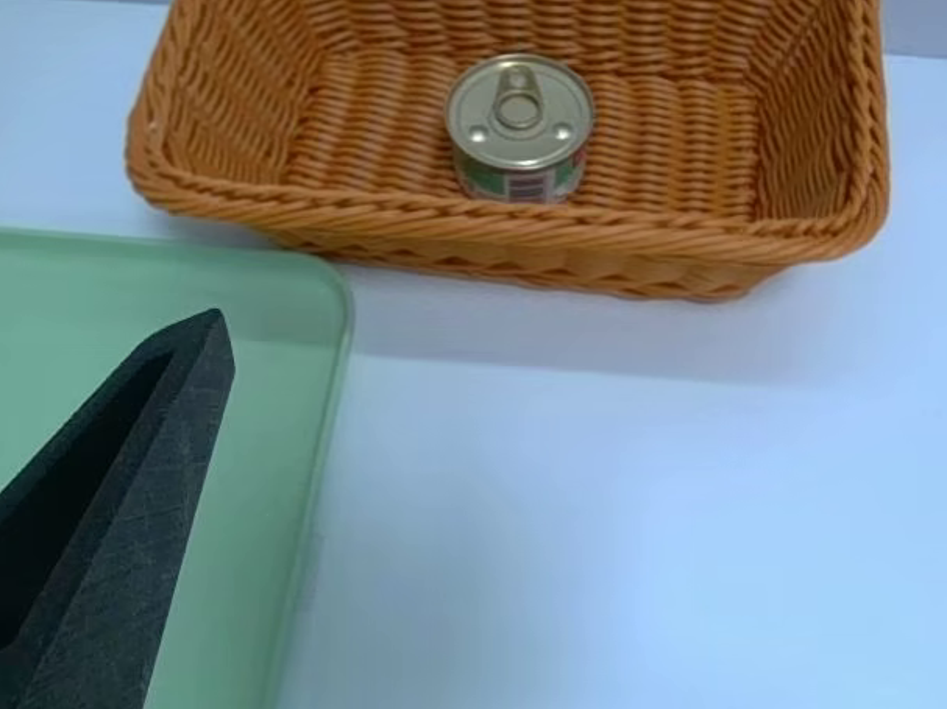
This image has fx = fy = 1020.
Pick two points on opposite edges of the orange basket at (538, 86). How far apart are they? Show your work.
Actual size ≈ 29.2 cm
Opposite edges: (151, 60), (883, 111)
Size in the image = √((883 - 151)² + (111 - 60)²) = 734 px
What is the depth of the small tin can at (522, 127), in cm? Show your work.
Actual size ≈ 6.3 cm
Opposite edges: (448, 125), (591, 130)
Size in the image = √((591 - 448)² + (130 - 125)²) = 143 px
Distance from the camera = focal length · actual size / size in the image = 1020 · 6.3 / 143 = 44.9 cm
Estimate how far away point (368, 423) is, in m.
0.428
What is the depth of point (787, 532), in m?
0.403
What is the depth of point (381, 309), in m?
0.454
